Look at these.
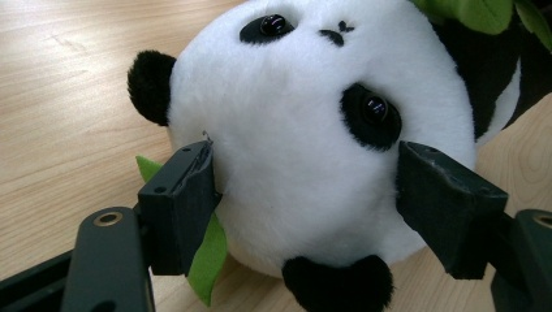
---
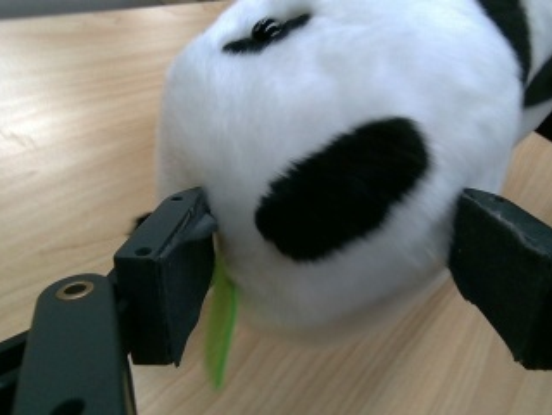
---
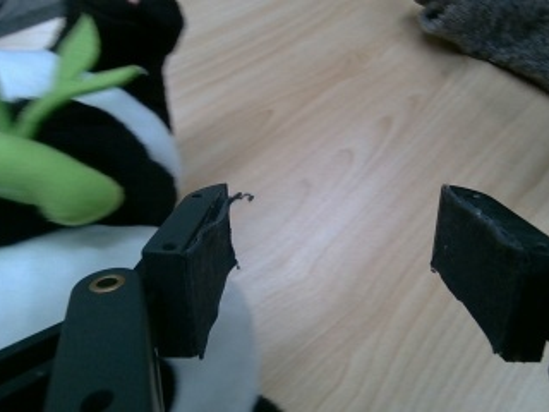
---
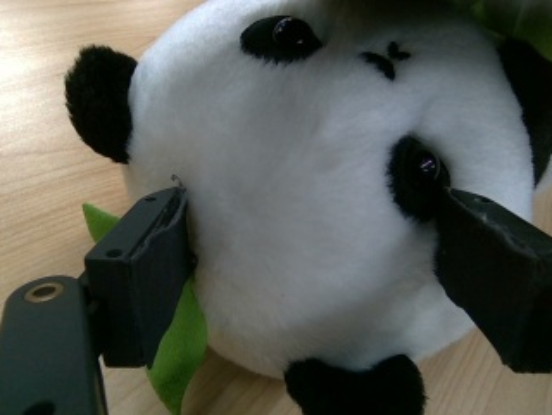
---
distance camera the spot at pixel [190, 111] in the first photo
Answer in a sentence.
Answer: From the lens, the spot at pixel [190, 111] in the first photo is about 112 millimeters away.
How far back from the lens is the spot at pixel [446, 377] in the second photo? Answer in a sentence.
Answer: Relative to the camera, the spot at pixel [446, 377] in the second photo sits at a depth of 208 millimeters.
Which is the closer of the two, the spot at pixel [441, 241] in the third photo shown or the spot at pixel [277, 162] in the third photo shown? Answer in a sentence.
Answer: Of the two, the spot at pixel [441, 241] in the third photo shown and the spot at pixel [277, 162] in the third photo shown, the one nearest the camera is the spot at pixel [441, 241] in the third photo shown.
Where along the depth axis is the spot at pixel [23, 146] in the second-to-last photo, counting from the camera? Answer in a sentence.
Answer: The camera is separated from the spot at pixel [23, 146] in the second-to-last photo by 106 millimeters.
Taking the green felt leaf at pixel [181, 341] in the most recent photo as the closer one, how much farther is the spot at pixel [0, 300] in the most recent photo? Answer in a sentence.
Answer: The range offset of the spot at pixel [0, 300] in the most recent photo beyond the green felt leaf at pixel [181, 341] in the most recent photo is 24 millimeters.
